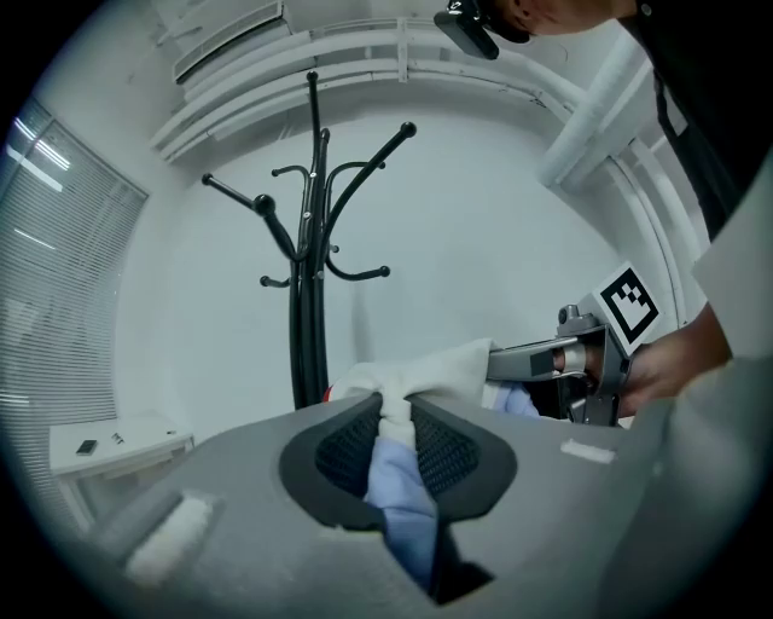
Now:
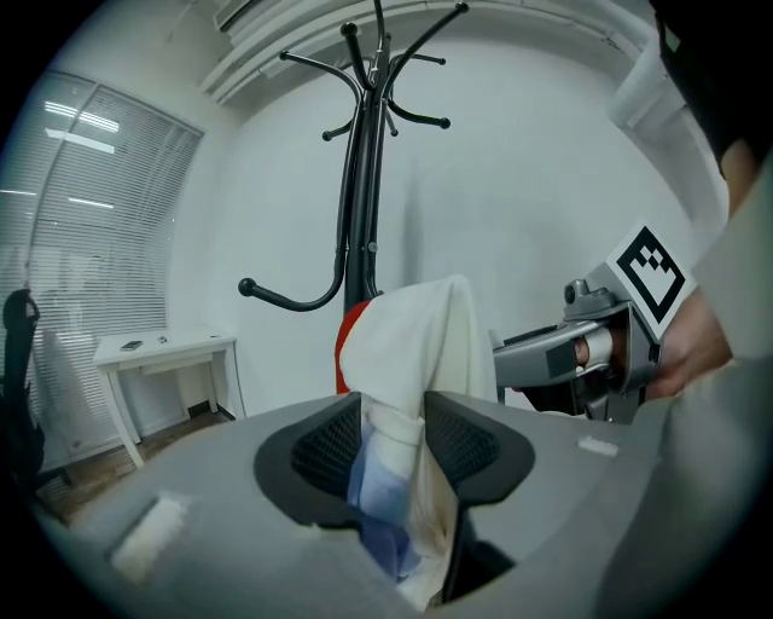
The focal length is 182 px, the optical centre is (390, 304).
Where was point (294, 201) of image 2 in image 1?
[238, 294]
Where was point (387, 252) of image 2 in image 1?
[338, 356]
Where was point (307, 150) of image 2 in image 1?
[250, 236]
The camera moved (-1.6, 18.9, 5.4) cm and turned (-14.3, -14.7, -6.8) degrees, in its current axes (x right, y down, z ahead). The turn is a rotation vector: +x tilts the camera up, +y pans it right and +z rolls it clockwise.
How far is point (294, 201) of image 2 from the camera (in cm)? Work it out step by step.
Same point in image 1: (238, 294)
Lens distortion: too large to triangulate
Estimated depth ≈ 74.5 cm
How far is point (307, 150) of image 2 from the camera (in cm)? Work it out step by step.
Same point in image 1: (250, 236)
Lens distortion: too large to triangulate
Estimated depth ≈ 72.8 cm
